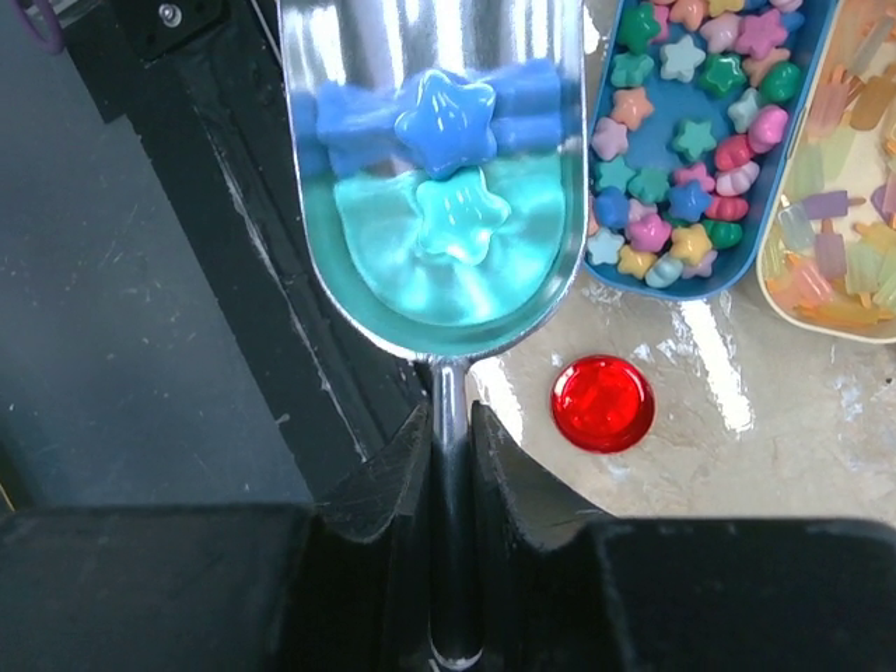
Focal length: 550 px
- If a robot misplaced the blue star @ 445,133 onto the teal star @ 695,140's location, which direction in the image fixes it, left or right?
(a) left (b) right
- a
- A person stands in front of the camera, facing it. Which of their hands, right or left, is nearer to the blue tray @ 679,101?
(a) left (b) right
- a
- In a 180-degree rotated copy of this photo, is the gripper to the right of the teal star @ 695,140?
(a) yes (b) no
- a
- If this photo were converted to a disparity image with closer points shown lighter, which would be lighter, the blue star @ 445,133 or the teal star @ 695,140?
(a) the blue star (b) the teal star
- a
